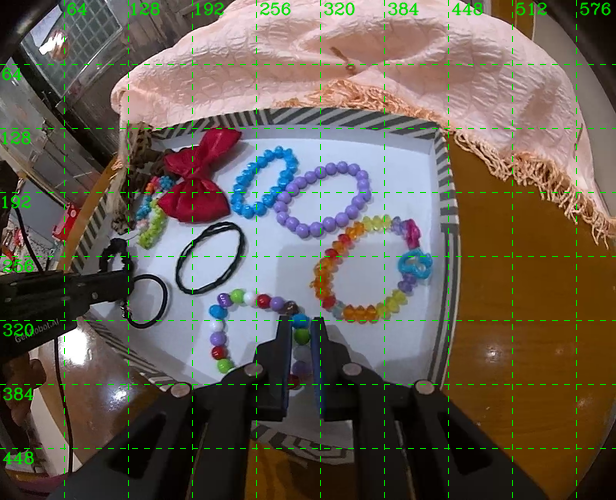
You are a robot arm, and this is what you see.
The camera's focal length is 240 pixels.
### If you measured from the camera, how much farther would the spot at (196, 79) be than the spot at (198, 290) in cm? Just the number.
8.1

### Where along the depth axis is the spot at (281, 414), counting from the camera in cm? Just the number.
6.5

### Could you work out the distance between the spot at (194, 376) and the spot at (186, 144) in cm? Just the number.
25.3

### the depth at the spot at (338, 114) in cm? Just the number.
16.5

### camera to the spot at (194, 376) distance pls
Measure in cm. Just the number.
13.7

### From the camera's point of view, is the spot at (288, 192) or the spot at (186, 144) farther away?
spot at (186, 144)

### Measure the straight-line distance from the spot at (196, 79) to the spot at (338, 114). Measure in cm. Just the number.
24.0

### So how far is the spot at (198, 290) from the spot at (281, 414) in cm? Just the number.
11.6

